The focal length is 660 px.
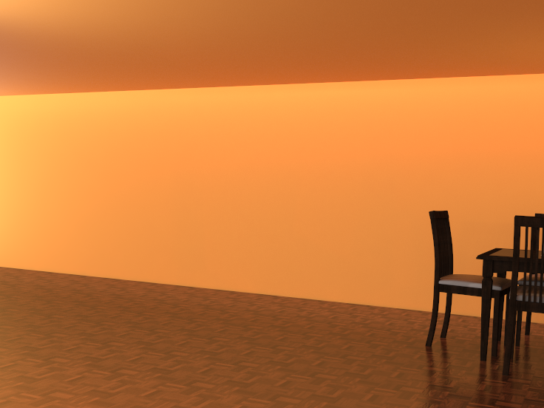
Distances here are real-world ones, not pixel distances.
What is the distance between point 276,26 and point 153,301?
8.49ft

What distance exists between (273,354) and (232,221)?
7.89ft

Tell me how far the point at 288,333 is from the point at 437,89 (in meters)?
2.24

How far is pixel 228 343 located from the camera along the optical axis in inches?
147

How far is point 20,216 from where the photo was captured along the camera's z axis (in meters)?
6.94

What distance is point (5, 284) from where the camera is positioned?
5.82 metres

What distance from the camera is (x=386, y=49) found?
3786 mm

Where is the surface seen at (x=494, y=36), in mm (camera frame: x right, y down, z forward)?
(1146, -863, 3374)

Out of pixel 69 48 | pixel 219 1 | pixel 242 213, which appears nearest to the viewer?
pixel 219 1

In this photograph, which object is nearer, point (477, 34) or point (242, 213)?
point (477, 34)

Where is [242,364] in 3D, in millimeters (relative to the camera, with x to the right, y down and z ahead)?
(-148, 809, 3292)

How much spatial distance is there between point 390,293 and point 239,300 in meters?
1.22

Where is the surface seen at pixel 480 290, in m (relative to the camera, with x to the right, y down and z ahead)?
(1.18, 0.49, 3.63)

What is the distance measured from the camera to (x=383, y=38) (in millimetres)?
3516

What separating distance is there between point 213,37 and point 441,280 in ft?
6.20

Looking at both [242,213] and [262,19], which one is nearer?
[262,19]

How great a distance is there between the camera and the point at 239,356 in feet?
11.3

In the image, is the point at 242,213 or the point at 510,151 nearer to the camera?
the point at 510,151

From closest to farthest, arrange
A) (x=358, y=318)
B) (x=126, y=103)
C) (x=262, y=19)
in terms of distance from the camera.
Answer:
(x=262, y=19) → (x=358, y=318) → (x=126, y=103)

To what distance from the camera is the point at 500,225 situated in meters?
4.77

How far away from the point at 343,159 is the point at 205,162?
132 cm

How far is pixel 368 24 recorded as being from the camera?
3.26m

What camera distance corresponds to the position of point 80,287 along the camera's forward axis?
18.8 ft
